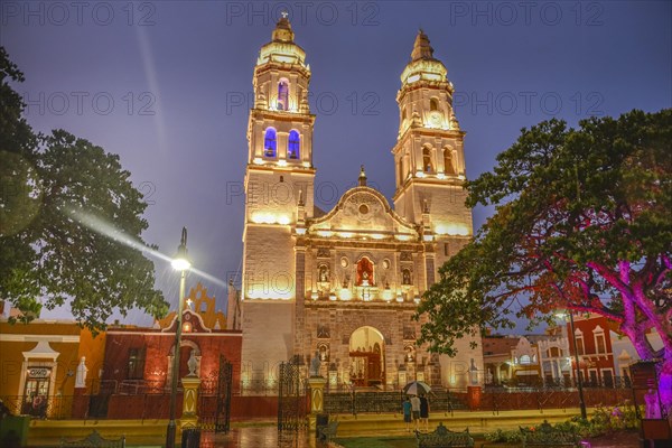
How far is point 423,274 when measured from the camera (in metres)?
34.2

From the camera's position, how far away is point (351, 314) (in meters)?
32.5

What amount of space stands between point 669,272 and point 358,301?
69.3ft

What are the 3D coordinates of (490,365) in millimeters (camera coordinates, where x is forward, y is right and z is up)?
(51344, 14564, -13399)

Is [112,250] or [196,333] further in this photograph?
[196,333]

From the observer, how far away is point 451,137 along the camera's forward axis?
38375mm

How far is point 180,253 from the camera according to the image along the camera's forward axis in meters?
12.7

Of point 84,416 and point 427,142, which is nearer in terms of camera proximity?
point 84,416

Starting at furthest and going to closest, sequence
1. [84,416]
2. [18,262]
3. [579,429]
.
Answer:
1. [84,416]
2. [579,429]
3. [18,262]

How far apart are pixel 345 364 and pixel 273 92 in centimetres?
1817

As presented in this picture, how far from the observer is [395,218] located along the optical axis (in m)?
35.1

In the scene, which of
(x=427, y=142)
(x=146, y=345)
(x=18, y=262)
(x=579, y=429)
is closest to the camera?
(x=18, y=262)

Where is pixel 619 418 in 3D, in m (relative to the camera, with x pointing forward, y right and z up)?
(15.15, 7.92, -5.42)

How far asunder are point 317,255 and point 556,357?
22.9 meters

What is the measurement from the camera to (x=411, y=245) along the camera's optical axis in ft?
113

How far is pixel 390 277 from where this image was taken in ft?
112

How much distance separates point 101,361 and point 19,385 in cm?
394

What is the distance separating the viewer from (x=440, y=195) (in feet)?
121

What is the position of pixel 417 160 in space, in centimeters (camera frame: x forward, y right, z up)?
(3722, 557, 434)

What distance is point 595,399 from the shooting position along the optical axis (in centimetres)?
2709

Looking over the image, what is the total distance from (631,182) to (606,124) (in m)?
2.22

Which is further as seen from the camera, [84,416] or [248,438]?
[84,416]

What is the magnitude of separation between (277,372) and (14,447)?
18.1 m
